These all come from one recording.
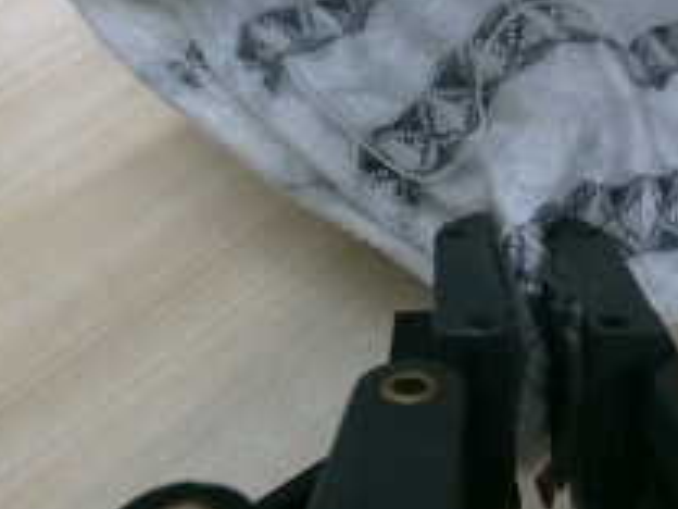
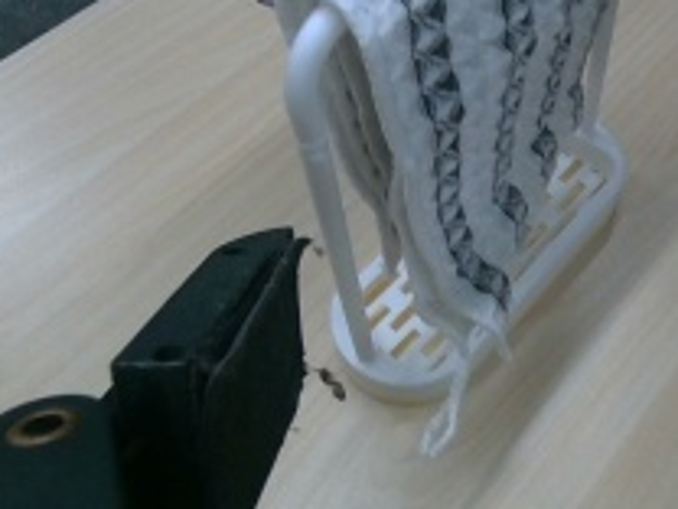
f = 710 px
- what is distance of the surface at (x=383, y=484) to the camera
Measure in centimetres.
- 28.7 cm
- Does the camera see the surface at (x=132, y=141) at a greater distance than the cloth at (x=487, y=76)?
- yes
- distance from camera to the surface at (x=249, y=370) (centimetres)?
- 8.2 cm
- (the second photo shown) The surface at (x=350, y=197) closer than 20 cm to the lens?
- no
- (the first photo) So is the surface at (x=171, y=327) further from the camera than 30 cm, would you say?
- no
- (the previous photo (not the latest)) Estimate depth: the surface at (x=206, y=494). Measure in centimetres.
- 6.2 cm
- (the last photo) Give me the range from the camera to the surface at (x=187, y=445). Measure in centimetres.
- 7.2 cm
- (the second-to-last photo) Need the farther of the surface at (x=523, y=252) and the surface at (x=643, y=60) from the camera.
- the surface at (x=643, y=60)
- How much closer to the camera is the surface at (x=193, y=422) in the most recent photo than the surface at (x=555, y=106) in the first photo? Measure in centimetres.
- 4.3 cm
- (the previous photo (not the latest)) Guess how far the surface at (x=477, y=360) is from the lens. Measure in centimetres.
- 7.5 cm
